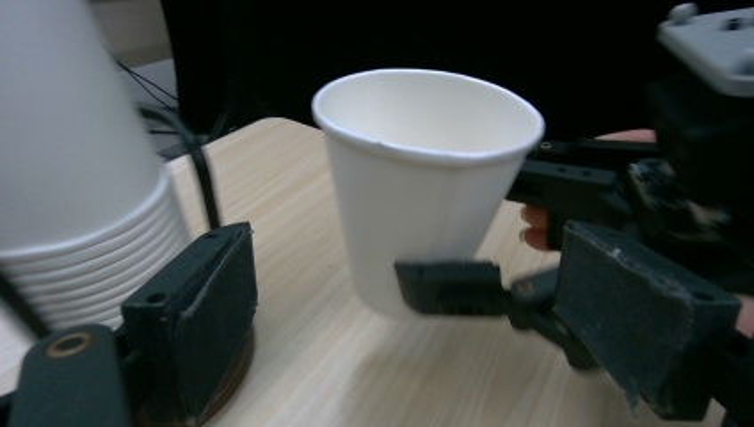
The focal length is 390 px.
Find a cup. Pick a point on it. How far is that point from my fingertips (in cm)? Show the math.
Where the fingertips would meet: at (409, 239), depth ≈ 11.4 cm
Cup: at (433, 134), depth ≈ 17.9 cm
Ahead = object depth − fingertip depth = 17.9 − 11.4 = 6.5 cm
Right of the fingertips ≈ 1.6 cm
Down from the fingertips ≈ -4.4 cm
Total distance = √(ahead² + right² + down²) = √(6.5² + 1.6² + (-4.4)²) = 8.0 cm
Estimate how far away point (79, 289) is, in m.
0.133
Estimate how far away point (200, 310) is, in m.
0.071
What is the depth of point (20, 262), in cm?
11.9
